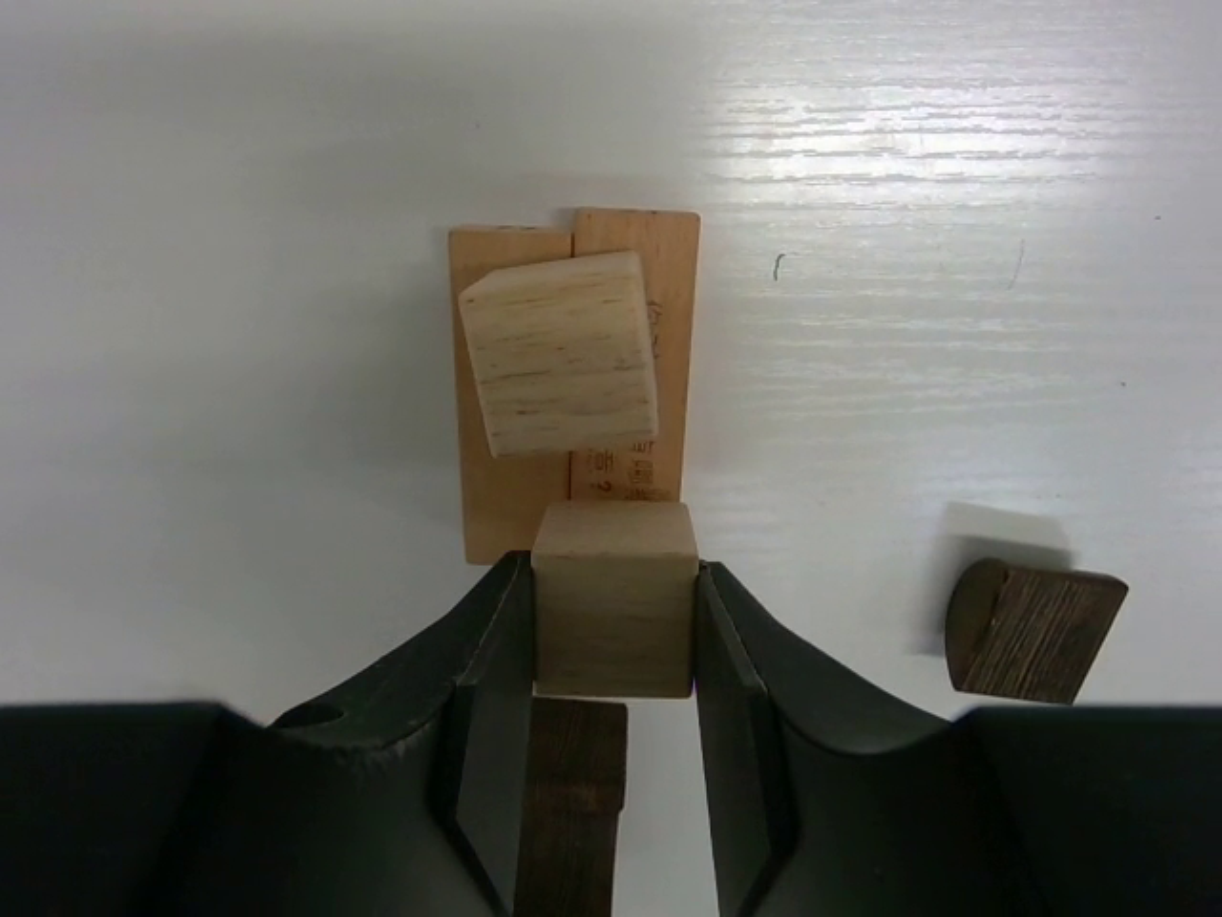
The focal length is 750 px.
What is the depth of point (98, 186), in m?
0.16
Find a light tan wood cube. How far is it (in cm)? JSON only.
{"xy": [613, 564], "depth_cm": 13.5}
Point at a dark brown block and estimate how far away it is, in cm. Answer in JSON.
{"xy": [1028, 629], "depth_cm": 17.2}
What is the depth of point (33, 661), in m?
0.20
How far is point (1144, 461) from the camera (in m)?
0.17
